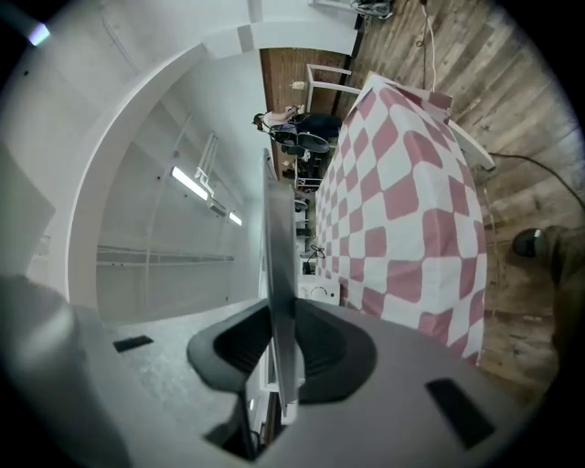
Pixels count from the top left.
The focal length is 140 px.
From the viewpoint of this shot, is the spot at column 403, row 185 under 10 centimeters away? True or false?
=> false
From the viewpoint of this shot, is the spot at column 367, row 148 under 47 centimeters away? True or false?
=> true
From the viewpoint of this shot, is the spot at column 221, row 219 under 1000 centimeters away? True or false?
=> true
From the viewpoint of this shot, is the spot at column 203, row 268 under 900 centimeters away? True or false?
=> true
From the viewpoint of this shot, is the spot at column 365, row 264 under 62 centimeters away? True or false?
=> true
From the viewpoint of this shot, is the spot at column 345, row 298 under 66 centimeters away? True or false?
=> true
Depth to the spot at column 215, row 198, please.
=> I'd estimate 334.8 centimeters.
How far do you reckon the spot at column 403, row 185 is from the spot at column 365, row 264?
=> I'd say 20.6 centimeters.
